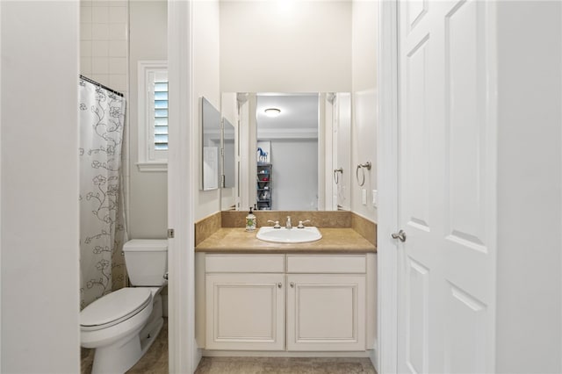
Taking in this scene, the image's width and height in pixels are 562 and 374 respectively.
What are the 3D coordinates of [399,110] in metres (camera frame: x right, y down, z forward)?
(0.64, -0.42, 1.54)

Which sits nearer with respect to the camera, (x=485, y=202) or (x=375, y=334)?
(x=485, y=202)

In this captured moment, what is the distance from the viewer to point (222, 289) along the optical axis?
1.76 metres

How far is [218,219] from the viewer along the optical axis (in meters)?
2.25

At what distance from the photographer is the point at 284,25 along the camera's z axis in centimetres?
232

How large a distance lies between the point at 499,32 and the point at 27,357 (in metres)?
1.26

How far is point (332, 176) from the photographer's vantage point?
233 cm

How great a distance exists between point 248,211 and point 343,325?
1095mm

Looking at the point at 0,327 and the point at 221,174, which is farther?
the point at 221,174

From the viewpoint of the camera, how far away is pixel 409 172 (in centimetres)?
140

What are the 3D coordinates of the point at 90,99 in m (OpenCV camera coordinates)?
(-1.39, -0.64, 2.08)

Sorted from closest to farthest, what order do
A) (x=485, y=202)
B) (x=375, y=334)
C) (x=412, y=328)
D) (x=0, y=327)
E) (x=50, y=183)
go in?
(x=0, y=327), (x=50, y=183), (x=485, y=202), (x=412, y=328), (x=375, y=334)

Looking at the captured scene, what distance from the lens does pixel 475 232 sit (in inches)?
36.1

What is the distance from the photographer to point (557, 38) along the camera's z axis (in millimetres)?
654

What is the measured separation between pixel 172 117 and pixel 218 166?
24.8 inches

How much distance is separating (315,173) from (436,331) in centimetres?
143

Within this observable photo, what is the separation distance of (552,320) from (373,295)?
114 cm

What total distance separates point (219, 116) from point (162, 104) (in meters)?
0.57

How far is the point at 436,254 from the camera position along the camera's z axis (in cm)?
116

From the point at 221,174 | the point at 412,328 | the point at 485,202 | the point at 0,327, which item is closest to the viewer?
the point at 0,327

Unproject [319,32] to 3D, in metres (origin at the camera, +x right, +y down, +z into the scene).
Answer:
(0.31, -1.27, 2.33)

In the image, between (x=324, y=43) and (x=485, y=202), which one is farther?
(x=324, y=43)

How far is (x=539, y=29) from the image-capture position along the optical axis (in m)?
0.68
